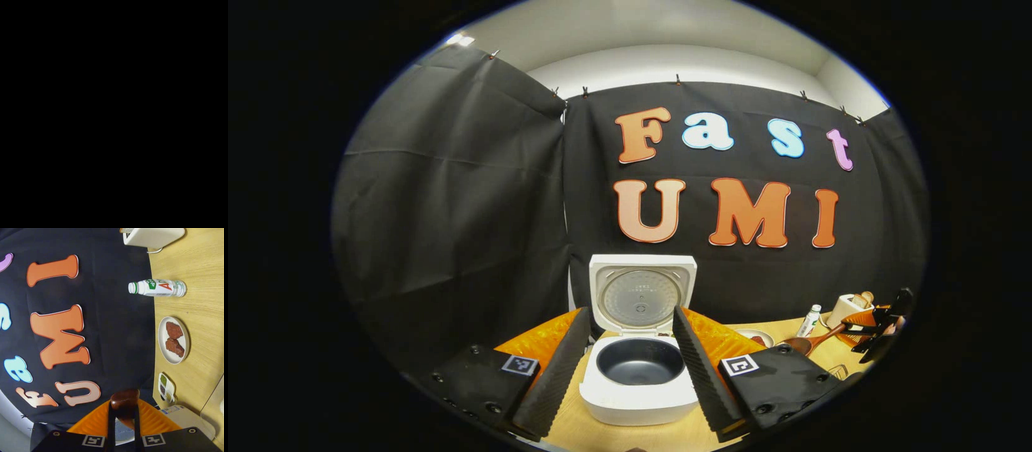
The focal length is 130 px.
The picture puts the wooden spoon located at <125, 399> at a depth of 11.1 cm.
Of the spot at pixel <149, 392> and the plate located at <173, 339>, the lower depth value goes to the plate located at <173, 339>.
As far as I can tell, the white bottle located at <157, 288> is 35.3 cm from the camera.
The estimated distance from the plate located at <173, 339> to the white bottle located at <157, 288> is 26.7 cm.
